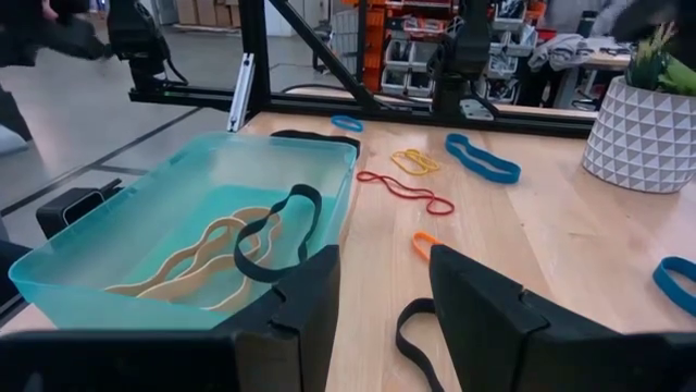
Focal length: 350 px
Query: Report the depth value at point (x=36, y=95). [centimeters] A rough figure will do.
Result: 335 centimeters
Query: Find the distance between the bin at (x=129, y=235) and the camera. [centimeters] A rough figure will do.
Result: 31 centimeters
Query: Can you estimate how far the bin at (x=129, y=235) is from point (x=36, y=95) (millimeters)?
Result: 4264 millimeters
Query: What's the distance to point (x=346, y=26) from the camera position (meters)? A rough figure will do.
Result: 2.45 meters
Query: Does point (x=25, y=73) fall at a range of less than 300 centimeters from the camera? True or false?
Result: False
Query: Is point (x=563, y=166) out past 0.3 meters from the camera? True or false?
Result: True
